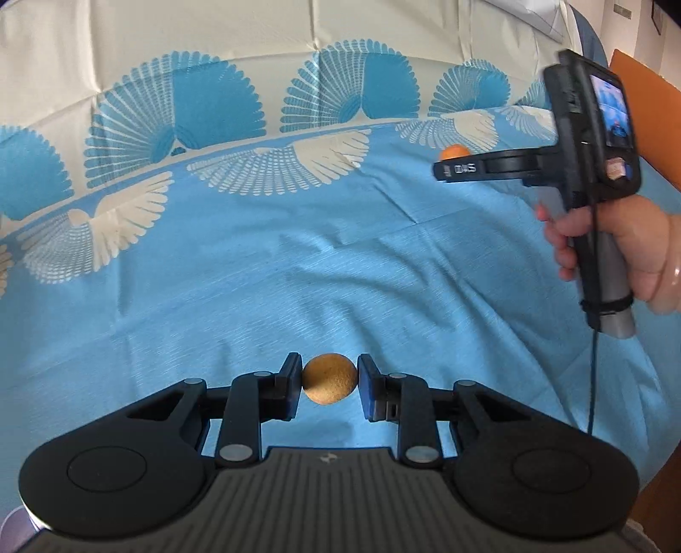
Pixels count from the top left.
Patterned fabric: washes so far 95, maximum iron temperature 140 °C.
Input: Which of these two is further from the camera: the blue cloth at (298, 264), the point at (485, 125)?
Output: The point at (485, 125).
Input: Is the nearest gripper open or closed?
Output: It is closed around a round tan object.
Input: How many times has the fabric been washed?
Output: 95 times
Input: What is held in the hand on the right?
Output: A handheld device with a screen
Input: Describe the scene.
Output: A black gripper in the foreground holds a round tan object in front of a blue and cream cloth with a fan pattern. On the right, a hand holds another black and grey gripper device with a small screen. An orange ball is at the end of that device.
